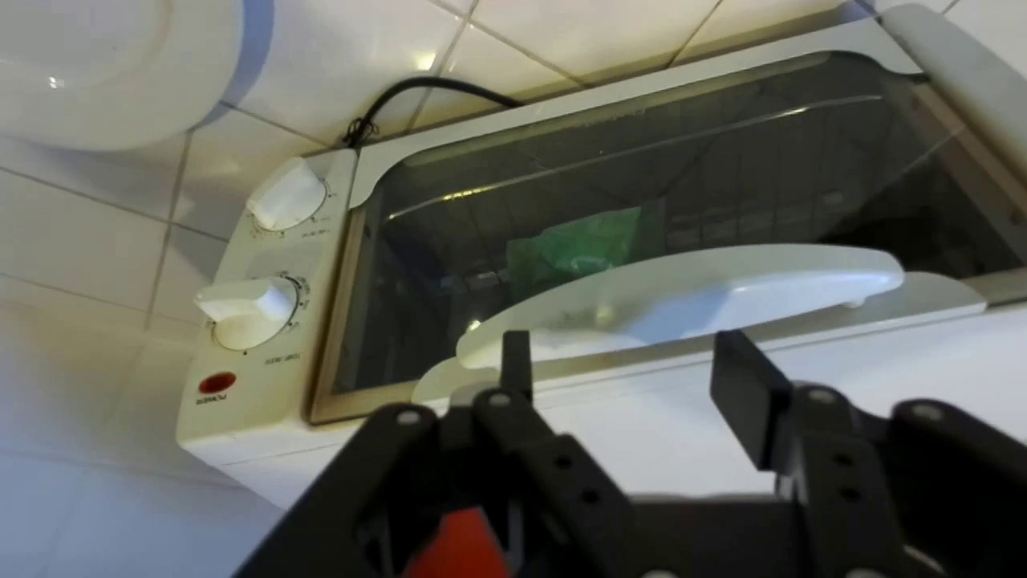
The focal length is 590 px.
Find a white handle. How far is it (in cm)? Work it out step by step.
Position in the image: (683, 292)
Edge pixels: (464, 334), (896, 259)
Apparent span = √((896 - 464)² + (334 - 259)²) = 438 px
Actual span ≈ 14.3 cm
Depth = focal length · actual span / apparent span = 590 · 14.3 / 438 = 19.3 cm
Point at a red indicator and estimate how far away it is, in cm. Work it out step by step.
Position in the image: (216, 382)
Edge pixels: (198, 389), (236, 377)
Apparent span = √((236 - 198)² + (389 - 377)²) = 40 px
Actual span ≈ 1.7 cm
Depth = focal length · actual span / apparent span = 590 · 1.7 / 40 = 25.1 cm
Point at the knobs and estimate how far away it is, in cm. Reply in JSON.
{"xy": [248, 311], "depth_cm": 24.9}
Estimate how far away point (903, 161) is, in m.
0.268
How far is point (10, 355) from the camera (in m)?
0.439
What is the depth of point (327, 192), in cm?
31.4
